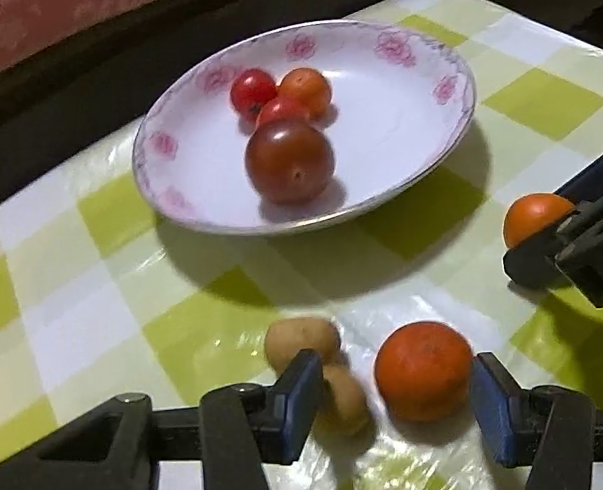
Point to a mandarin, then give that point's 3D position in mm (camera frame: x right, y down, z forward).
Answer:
[424, 371], at (38, 40, 158)

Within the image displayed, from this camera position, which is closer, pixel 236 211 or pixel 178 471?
pixel 178 471

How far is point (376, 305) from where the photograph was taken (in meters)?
0.21

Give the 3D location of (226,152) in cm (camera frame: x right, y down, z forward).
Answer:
(-4.3, -5.2, 29.3)

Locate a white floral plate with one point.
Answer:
(391, 176)

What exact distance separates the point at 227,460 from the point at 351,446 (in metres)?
0.10

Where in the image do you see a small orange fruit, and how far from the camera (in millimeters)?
(306, 91), 283 millimeters

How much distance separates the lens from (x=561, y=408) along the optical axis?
9.3 cm

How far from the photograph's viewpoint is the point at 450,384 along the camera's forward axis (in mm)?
157

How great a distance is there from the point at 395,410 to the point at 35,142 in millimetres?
288

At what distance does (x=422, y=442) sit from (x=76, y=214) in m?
0.23

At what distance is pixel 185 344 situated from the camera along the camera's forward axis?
0.22m

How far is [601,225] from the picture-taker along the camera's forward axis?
115 millimetres

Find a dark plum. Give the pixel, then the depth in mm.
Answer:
[289, 162], 230 mm

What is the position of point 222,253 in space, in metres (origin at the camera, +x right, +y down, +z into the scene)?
(-0.039, 0.004, 0.253)

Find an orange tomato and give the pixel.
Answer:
(535,216)

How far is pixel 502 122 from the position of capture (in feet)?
0.89

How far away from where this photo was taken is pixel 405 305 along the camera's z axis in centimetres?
21.0

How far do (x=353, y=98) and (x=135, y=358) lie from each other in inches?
7.48

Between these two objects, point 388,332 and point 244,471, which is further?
point 388,332

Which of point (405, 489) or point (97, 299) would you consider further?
point (97, 299)

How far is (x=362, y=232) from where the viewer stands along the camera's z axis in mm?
242
